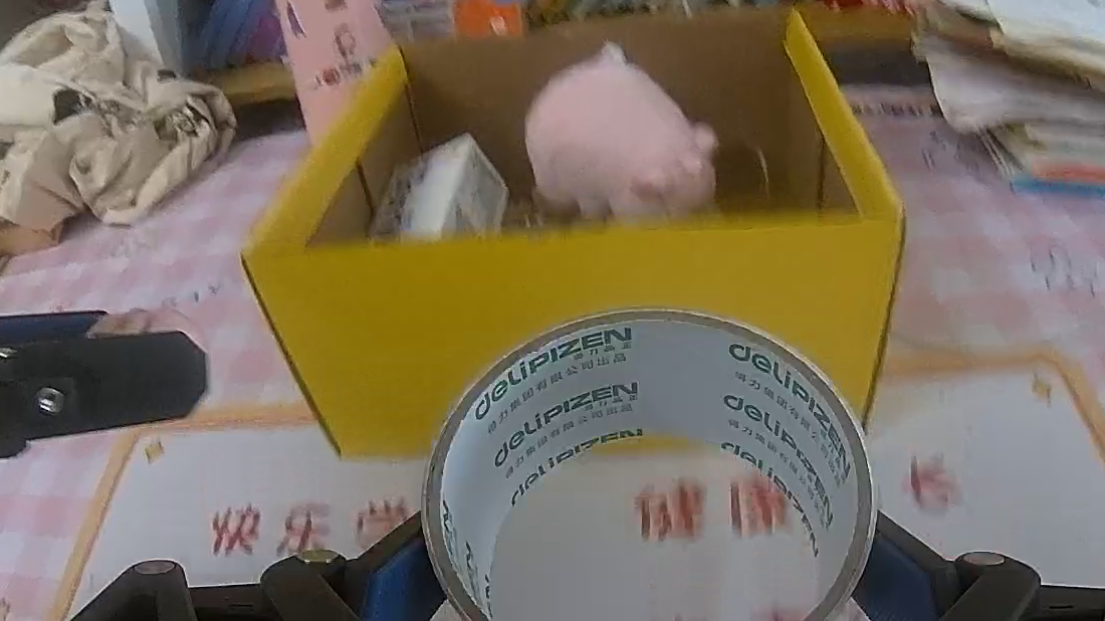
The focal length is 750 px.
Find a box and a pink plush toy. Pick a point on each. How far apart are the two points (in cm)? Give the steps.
Box: pixel (384, 332), depth ≈ 27.4 cm
Pink plush toy: pixel (613, 146), depth ≈ 35.9 cm
Gap in the image plane ≈ 12.4 cm
Depth gap = 35.9 − 27.4 = 8.5 cm
Total distance = √(gap in the image plane² + depth gap²) = √(12.4² + 8.5²) = 15.0 cm
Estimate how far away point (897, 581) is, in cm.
10.6
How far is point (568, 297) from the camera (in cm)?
26.1
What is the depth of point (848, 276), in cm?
25.5
